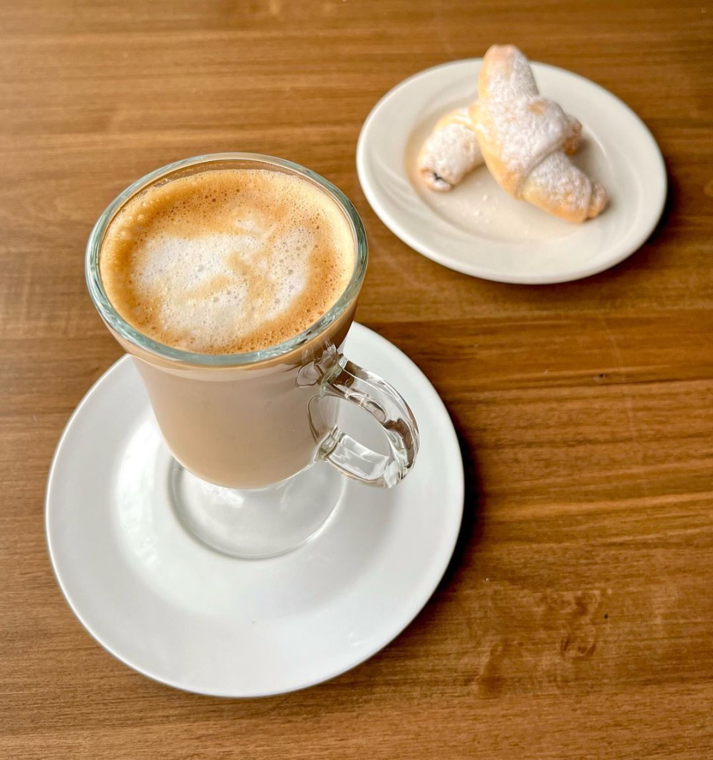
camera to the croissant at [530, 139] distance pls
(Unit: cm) Close to 47.8 centimeters.
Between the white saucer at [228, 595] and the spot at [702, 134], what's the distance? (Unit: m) Around 0.328 meters, point to point.
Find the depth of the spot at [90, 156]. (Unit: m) Depth: 0.495 meters.
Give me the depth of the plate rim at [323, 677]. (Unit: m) Somewhere near 0.337 meters.
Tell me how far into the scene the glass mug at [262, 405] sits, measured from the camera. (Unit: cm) The glass mug at [262, 405] sits about 33.8 centimeters away.
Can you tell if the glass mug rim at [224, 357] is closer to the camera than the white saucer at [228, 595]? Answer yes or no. Yes
